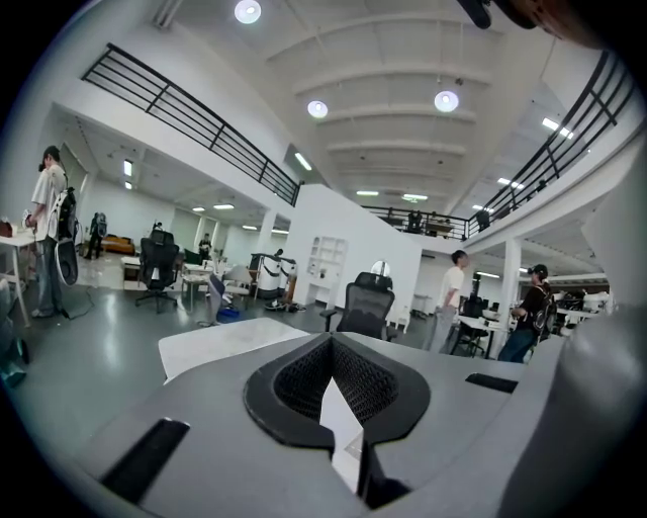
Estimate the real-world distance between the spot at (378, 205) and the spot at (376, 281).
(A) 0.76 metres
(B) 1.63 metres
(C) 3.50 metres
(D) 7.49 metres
D
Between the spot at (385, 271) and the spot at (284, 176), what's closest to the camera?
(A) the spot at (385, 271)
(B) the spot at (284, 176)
A
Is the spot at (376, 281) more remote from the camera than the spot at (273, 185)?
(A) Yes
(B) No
B
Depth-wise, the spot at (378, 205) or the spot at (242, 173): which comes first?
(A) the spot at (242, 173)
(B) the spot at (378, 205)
A
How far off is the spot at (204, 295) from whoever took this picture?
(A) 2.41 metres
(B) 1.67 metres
A
